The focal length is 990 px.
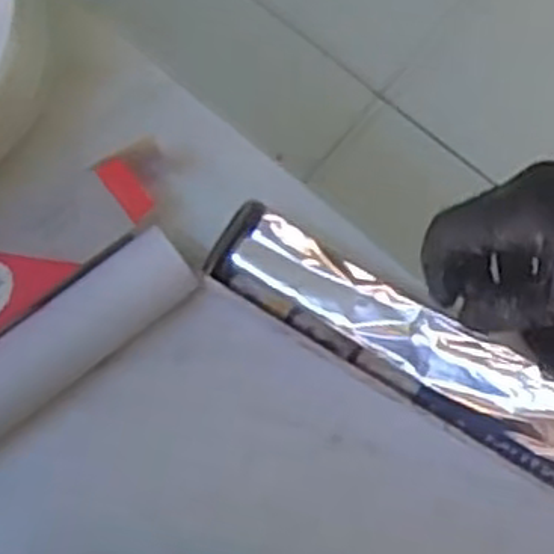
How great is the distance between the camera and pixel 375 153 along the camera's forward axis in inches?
52.97

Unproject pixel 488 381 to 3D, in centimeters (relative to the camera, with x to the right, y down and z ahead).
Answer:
(10.7, 5.3, 49.6)

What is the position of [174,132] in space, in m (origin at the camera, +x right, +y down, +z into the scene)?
(-0.058, -0.082, 0.569)

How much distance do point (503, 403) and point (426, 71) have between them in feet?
3.276

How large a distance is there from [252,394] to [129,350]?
7.1 cm

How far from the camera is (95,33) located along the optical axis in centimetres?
58.3

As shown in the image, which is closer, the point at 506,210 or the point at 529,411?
the point at 506,210

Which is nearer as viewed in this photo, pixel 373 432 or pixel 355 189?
pixel 373 432

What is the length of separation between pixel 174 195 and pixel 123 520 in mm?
181

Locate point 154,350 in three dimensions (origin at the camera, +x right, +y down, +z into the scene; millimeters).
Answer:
(-66, 40, 541)

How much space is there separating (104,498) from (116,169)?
6.86 inches

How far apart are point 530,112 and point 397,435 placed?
98.8cm

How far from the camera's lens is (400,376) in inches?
20.03

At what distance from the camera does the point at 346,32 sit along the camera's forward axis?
1.413m

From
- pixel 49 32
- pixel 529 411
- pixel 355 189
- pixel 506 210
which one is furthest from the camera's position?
pixel 355 189

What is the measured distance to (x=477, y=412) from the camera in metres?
0.500

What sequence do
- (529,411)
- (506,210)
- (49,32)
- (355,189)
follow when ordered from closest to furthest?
1. (506,210)
2. (529,411)
3. (49,32)
4. (355,189)

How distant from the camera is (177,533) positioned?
0.520 m

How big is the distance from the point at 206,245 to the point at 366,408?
5.05 inches

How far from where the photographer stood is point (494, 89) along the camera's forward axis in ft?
4.675

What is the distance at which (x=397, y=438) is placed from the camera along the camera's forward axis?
0.538 m

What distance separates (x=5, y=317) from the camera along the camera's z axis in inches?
20.31
